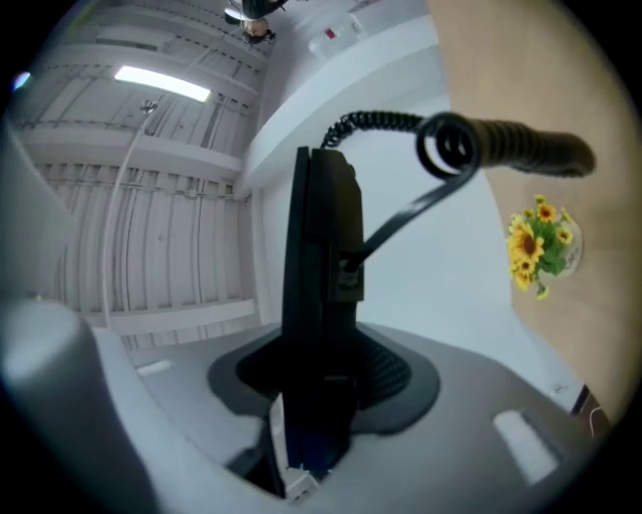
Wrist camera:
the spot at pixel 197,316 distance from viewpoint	1052 mm
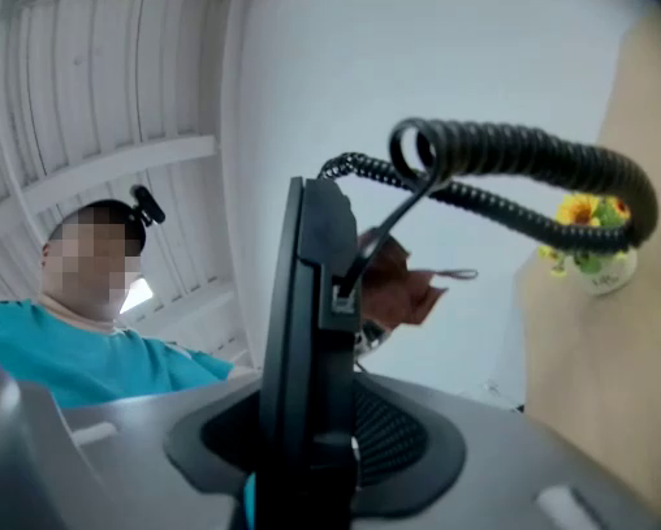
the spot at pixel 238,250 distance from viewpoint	1806 mm
